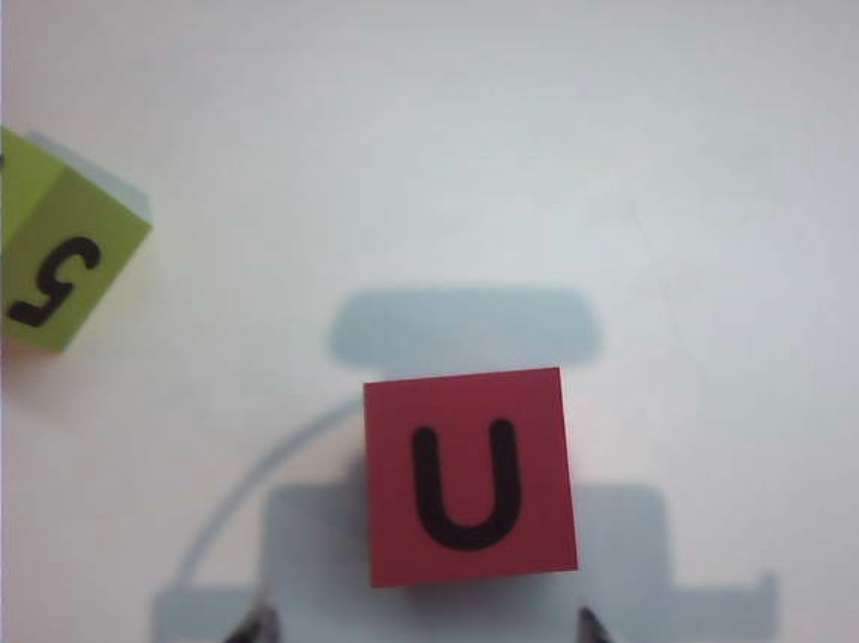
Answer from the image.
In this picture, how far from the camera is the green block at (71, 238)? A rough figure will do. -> It's about 0.21 m away.
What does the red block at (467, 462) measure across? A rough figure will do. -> About 0.05 m.
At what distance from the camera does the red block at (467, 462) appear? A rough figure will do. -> Its depth is about 0.17 m.
